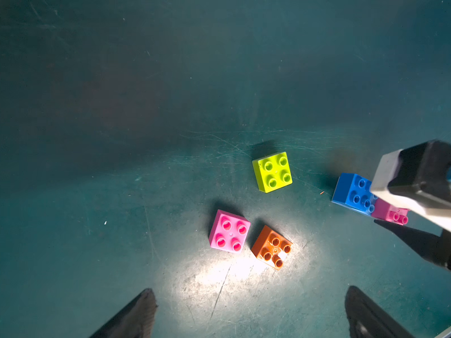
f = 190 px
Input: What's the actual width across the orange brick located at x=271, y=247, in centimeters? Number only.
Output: 3.6
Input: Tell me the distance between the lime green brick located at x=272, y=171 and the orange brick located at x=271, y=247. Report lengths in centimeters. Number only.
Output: 7.4
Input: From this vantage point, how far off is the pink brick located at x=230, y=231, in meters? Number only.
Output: 0.181
